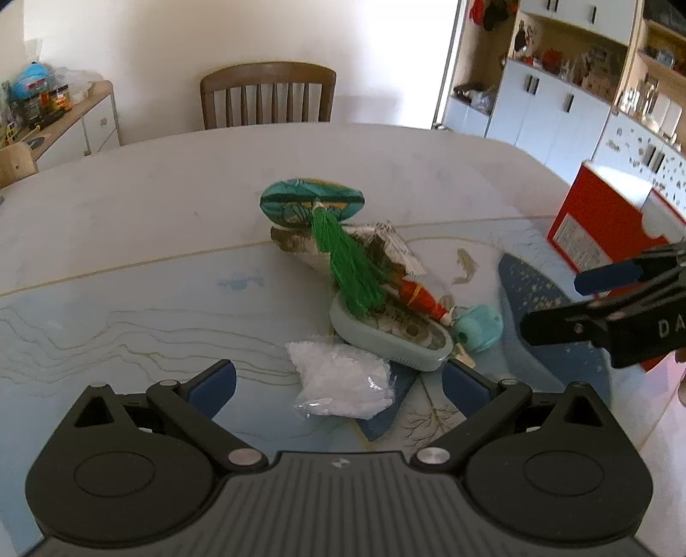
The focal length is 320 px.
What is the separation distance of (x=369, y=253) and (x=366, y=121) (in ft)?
3.877

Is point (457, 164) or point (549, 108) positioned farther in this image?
point (549, 108)

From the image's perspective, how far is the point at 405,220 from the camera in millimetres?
311

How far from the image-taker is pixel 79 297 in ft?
0.655

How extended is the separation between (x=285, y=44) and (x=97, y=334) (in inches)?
43.07

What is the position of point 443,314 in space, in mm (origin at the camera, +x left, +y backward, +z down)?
(-68, -206, 19)

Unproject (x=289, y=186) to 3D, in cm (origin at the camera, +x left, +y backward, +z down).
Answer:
(3.8, -22.8, -7.4)

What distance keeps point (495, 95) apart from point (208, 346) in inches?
112.38

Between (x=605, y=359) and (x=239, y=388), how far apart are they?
301mm

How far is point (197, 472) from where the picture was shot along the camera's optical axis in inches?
2.01

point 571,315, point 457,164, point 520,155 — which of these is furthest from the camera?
point 520,155

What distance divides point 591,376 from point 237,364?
0.274 metres

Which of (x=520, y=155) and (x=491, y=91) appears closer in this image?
(x=520, y=155)

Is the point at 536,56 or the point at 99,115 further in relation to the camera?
the point at 536,56

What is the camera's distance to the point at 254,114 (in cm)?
96.0

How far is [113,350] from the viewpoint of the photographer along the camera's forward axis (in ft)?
0.577

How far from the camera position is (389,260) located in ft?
0.669

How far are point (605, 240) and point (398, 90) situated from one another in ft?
3.759

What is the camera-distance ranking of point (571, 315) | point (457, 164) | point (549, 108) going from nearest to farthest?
point (571, 315)
point (457, 164)
point (549, 108)

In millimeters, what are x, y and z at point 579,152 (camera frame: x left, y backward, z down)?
(-1568, -1550, -881)

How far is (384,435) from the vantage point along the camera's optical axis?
0.540ft

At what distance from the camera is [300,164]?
1.221 ft

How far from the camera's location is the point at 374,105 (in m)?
1.140
